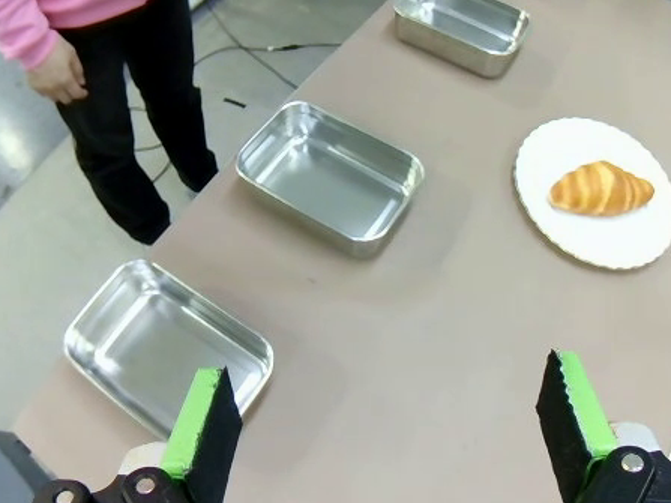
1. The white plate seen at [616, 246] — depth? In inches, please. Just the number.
23.0
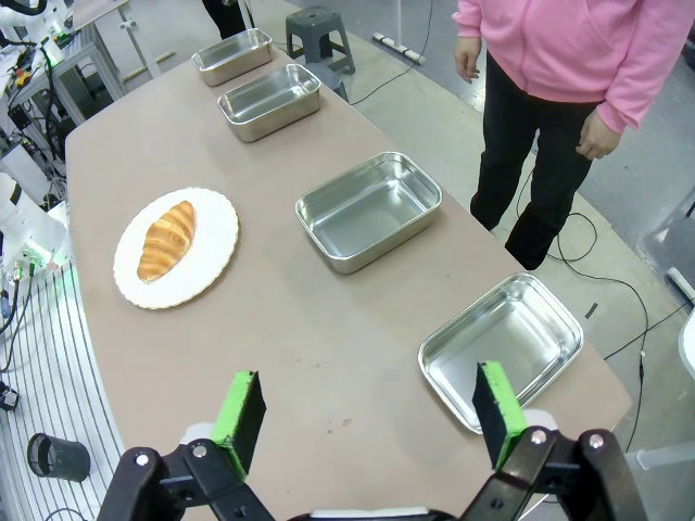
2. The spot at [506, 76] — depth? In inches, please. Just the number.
32.7
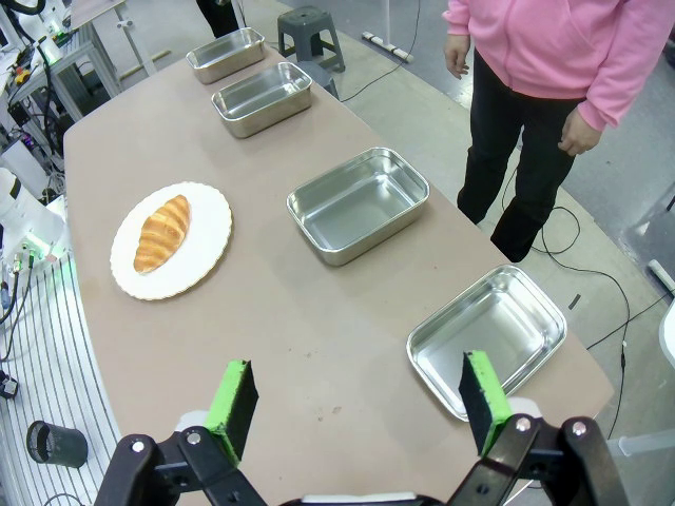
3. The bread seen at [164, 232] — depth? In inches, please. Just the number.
21.7
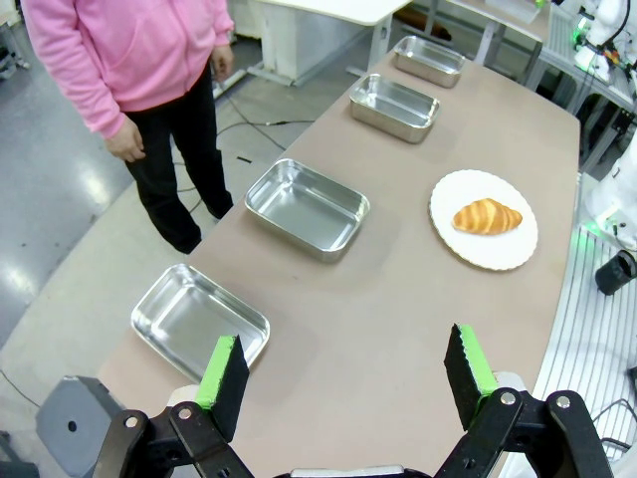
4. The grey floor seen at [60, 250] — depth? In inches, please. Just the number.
61.2
